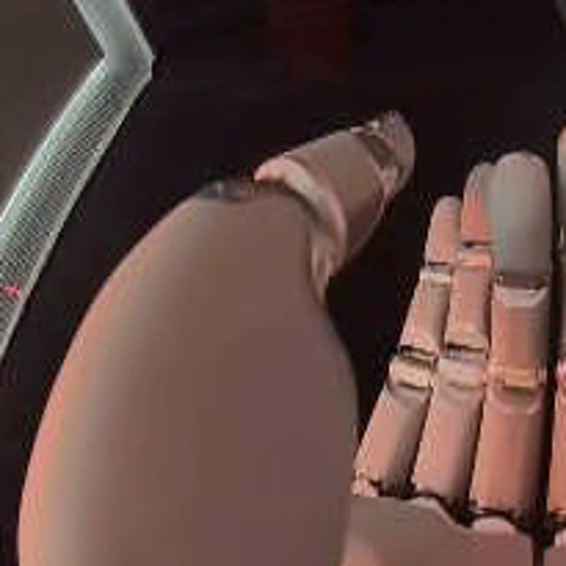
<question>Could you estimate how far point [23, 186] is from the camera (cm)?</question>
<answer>approximately 132.0 centimetres</answer>
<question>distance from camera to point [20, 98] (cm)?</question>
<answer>approximately 128.6 centimetres</answer>
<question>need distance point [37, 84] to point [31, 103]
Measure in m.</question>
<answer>approximately 0.071 metres</answer>
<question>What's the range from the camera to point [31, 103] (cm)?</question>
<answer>approximately 132.2 centimetres</answer>
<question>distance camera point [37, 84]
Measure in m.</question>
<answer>approximately 1.327 metres</answer>
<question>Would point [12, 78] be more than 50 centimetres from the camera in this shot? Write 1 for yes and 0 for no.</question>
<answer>1</answer>
